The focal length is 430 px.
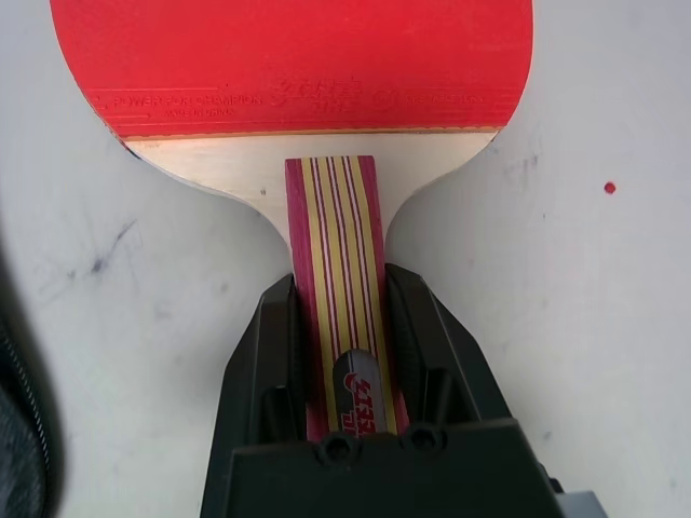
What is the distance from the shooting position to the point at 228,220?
147 mm

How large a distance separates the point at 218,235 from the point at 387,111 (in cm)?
6.9

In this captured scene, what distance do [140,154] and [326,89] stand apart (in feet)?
0.18

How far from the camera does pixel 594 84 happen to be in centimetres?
18.0

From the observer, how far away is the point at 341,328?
11.3 cm

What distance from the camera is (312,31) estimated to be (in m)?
0.12

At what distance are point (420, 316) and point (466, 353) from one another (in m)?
0.01

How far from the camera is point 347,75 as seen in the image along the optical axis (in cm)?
12.6

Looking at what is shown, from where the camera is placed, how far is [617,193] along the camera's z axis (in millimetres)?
175

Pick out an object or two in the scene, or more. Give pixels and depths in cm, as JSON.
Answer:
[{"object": "paddle", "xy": [314, 120], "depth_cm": 12.5}]

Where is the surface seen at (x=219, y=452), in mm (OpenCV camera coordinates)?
(-20, 32, 70)

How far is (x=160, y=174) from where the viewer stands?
0.471 feet

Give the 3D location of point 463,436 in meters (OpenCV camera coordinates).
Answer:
(0.019, 0.027, 0.065)

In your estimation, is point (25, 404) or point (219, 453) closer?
point (219, 453)

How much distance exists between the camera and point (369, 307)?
0.378 feet

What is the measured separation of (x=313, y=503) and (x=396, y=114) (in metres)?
0.11

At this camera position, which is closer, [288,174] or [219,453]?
[219,453]
